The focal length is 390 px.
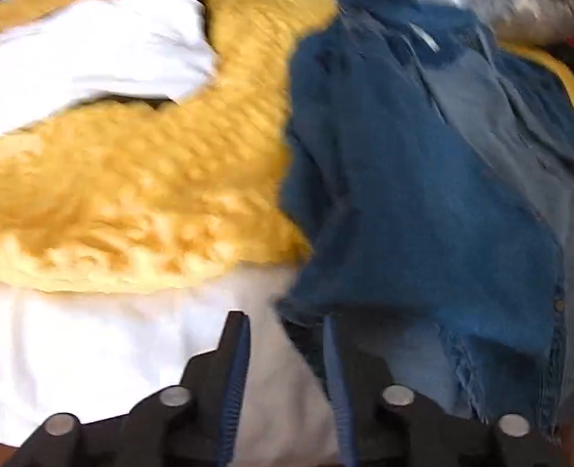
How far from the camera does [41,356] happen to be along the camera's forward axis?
196mm

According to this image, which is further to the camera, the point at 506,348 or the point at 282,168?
the point at 282,168

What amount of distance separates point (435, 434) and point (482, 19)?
0.749 meters

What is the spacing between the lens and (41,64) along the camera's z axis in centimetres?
32.9

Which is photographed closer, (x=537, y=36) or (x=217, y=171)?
(x=217, y=171)

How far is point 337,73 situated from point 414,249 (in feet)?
0.708

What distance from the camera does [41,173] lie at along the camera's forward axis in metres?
0.287

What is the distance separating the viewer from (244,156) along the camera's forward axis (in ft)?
1.069

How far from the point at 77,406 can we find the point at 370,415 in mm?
196

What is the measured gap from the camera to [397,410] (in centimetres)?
7.2

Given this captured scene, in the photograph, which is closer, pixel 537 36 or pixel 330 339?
pixel 330 339

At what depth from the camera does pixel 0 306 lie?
205mm

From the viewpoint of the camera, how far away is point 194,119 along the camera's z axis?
34.4 cm

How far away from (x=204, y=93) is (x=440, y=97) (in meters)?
0.268

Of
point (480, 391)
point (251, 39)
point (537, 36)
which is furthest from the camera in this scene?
point (537, 36)

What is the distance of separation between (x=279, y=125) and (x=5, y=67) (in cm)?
32.6

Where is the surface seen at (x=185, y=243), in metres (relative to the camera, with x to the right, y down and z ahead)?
(-0.064, 0.006, 0.238)

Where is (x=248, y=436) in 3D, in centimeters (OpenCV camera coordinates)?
(-2.3, 12.0, 20.4)

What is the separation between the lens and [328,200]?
246 mm

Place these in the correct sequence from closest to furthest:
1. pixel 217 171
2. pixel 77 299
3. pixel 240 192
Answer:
pixel 77 299 < pixel 240 192 < pixel 217 171

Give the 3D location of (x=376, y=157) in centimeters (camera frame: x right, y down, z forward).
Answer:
(6.0, -5.1, 25.0)

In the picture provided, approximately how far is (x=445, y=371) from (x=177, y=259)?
16.9 centimetres

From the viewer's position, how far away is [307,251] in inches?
9.69
